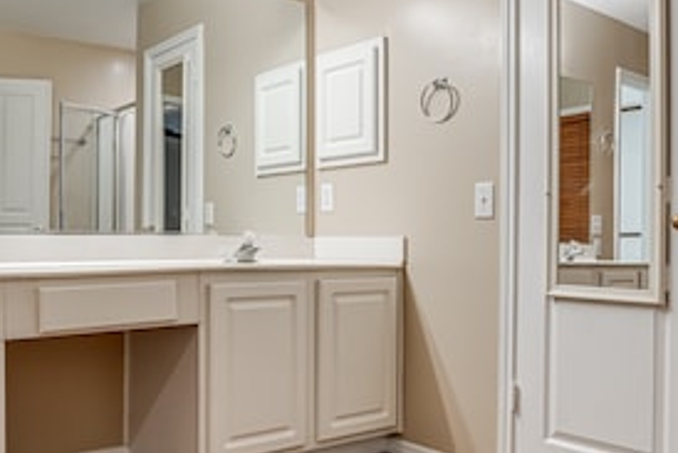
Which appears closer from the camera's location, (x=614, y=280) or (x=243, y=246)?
(x=614, y=280)

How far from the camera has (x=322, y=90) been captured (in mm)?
3273

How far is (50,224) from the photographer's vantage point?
99.1 inches

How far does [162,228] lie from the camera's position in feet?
9.36

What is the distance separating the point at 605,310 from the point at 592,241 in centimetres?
22

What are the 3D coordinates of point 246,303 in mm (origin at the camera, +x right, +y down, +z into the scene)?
(-327, 264, 2511)

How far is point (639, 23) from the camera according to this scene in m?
2.27

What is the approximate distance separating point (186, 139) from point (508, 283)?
1350 millimetres

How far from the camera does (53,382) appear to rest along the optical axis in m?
2.62

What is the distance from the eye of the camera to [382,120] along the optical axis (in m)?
3.03

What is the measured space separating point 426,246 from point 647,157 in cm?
90

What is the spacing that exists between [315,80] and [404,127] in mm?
570

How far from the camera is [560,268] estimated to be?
8.12 ft

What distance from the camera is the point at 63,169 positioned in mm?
2557

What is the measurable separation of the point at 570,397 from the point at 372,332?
76 cm

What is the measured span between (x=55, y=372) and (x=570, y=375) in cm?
179

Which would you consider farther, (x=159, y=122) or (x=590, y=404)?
(x=159, y=122)

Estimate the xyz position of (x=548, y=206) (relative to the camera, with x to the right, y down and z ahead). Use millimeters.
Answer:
(681, -66, 2505)

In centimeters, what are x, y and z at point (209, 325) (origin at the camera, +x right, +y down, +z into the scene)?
(-44, 33, 241)

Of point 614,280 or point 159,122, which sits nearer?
point 614,280

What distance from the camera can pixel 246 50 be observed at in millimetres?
3118
